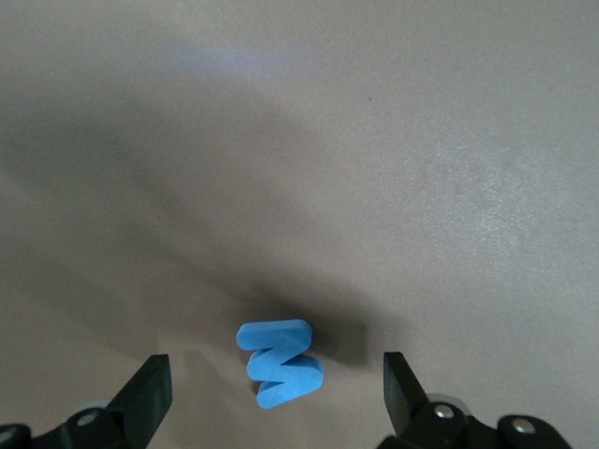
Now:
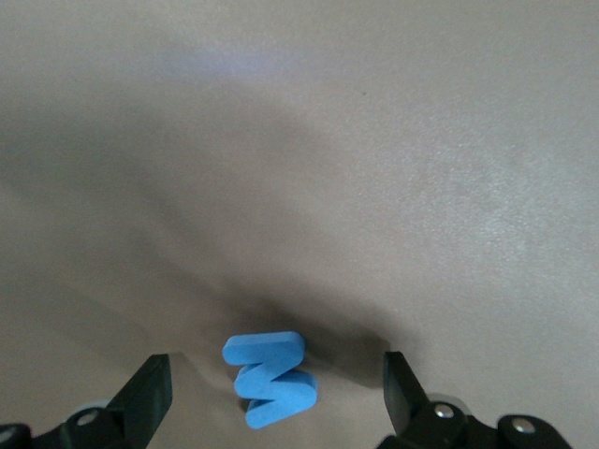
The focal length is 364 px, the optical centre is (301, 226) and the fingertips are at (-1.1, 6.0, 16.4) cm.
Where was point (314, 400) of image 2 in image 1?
[321, 383]
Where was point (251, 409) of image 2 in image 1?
[262, 390]
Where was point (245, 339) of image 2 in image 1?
[257, 326]
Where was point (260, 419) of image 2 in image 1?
[270, 400]
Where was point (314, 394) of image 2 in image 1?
[321, 377]
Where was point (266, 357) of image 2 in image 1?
[276, 342]
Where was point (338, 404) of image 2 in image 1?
[342, 387]
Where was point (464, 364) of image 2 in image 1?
[459, 350]
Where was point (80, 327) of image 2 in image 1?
[91, 314]
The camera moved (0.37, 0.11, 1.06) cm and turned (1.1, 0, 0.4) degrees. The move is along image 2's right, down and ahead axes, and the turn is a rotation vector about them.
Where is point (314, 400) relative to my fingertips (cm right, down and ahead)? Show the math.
In image 1: (321, 383)
Lens distortion: small
With the camera's turn undone = (321, 383) rotated by (-1.1, 0, -0.4) degrees = (322, 391)
Parallax in y = 391 - 400 = -9 px, too small to triangulate
Estimated depth ≈ 14.4 cm
Right of the camera = (x - centre x) * depth / focal length = (314 - 301) * 14.4 / 364 = 0.5 cm
Down from the camera = (y - centre y) * depth / focal length = (400 - 226) * 14.4 / 364 = 6.9 cm
Offset = (right, down, depth) - fingertips = (0.5, 6.9, 14.4) - (-1.1, 6.0, 16.4) = (1.6, 0.9, -2.0) cm
Between the fingers? yes
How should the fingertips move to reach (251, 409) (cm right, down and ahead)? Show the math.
In image 1: (262, 390)
Lens distortion: small, but the parallax is too slight for a reliable depth
Estimated depth ≈ 14.6 cm
Right of the camera = (x - centre x) * depth / focal length = (251 - 301) * 14.6 / 364 = -2.0 cm
Down from the camera = (y - centre y) * depth / focal length = (409 - 226) * 14.6 / 364 = 7.3 cm
Offset = (right, down, depth) - fingertips = (-2.0, 7.3, 14.6) - (-1.1, 6.0, 16.4) = (-0.9, 1.3, -1.8) cm
Between the fingers? maybe
